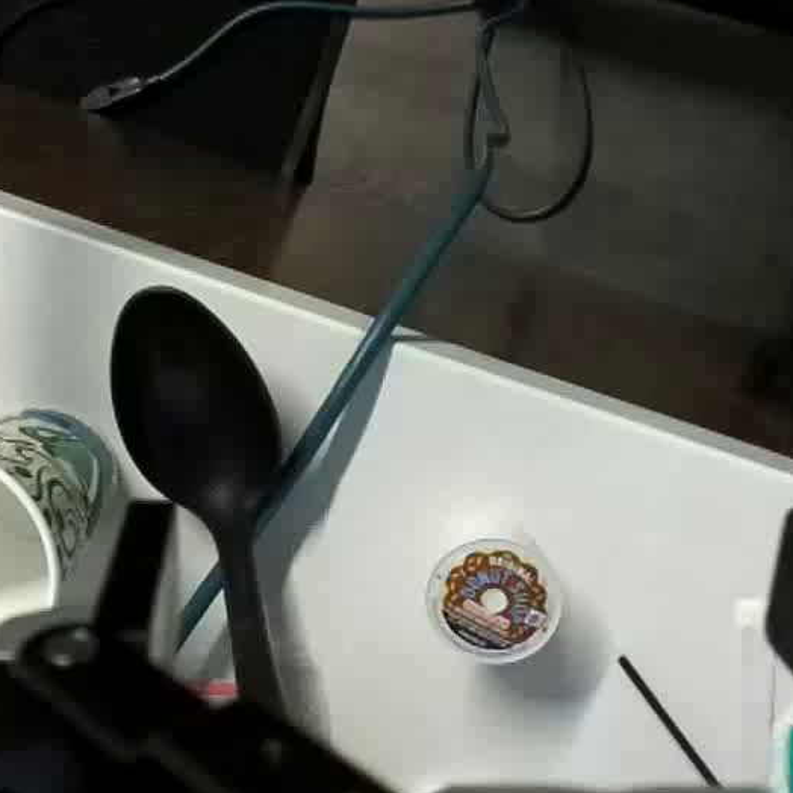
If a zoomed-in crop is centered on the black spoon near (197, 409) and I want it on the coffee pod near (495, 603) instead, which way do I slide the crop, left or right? right
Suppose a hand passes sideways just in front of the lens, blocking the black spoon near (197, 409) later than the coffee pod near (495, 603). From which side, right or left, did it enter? right
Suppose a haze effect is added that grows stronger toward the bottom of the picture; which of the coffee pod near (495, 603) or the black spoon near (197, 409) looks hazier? the coffee pod
